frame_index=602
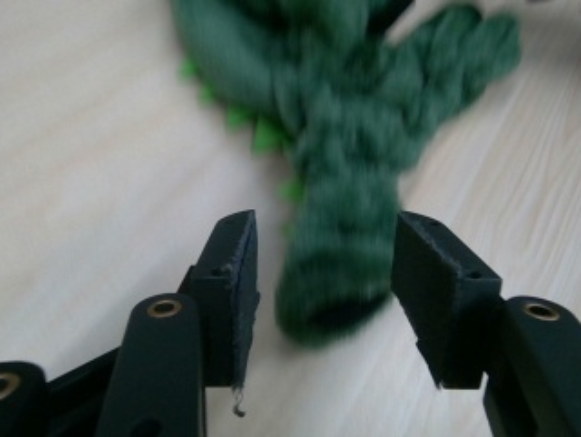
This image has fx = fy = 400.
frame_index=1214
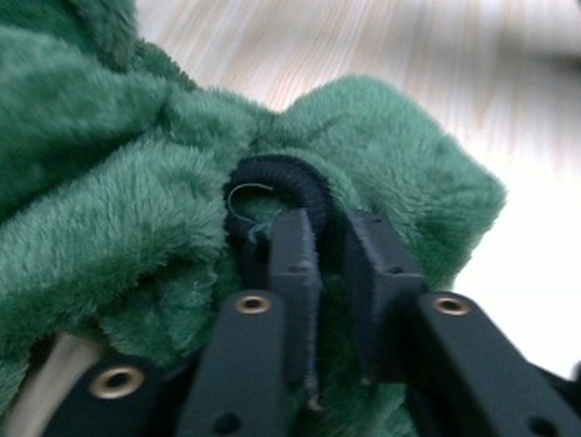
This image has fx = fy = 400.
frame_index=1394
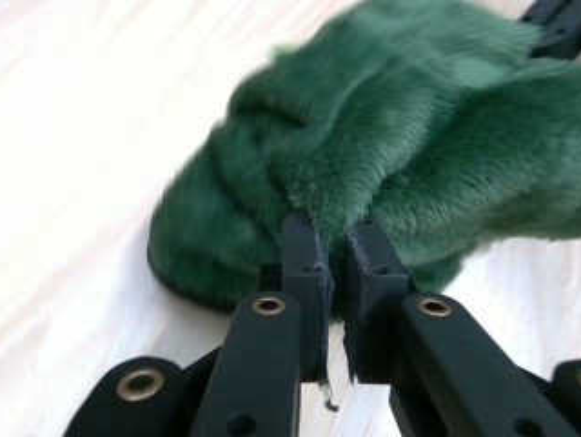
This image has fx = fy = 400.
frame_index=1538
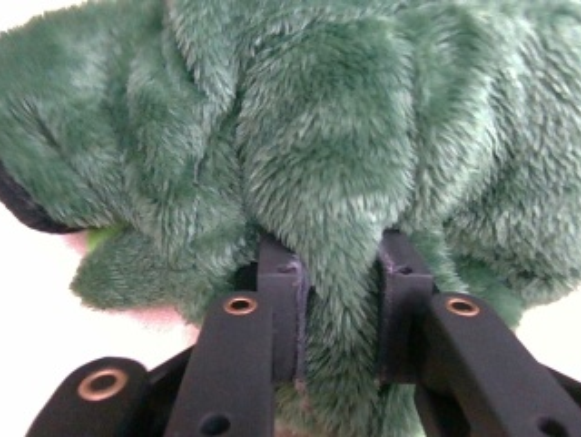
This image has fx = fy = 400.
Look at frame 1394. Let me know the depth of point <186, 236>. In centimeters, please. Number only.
13.0
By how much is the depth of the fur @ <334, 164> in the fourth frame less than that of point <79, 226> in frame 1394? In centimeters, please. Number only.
8.6
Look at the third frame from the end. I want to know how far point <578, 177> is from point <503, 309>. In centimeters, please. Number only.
8.3
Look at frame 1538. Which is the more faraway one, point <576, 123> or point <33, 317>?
point <33, 317>
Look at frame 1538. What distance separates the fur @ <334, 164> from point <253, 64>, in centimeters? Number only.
2.9
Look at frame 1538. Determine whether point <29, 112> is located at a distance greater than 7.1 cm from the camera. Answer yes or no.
Yes
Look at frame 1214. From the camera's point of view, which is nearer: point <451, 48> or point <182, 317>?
point <182, 317>
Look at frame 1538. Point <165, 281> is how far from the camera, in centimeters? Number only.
9.4
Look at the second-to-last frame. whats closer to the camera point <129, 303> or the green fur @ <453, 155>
green fur @ <453, 155>
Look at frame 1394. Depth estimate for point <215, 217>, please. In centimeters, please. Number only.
12.6
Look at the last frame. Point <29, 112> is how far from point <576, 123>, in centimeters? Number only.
12.0
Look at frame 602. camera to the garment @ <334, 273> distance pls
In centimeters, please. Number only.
14.8
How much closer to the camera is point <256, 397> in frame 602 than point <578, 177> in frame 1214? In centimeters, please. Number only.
2.7
